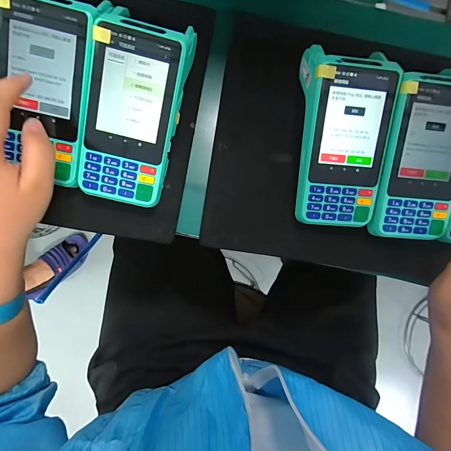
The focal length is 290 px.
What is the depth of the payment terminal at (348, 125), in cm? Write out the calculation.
Edges: (350, 56), (331, 226)
True size ≈ 16.3 cm
Apparent size = √((350 − 331)² + (226 − 56)²) = 171 px
Depth = focal length × true size ÷ apparent size = 290 × 16.3 ÷ 171 = 27.6 cm
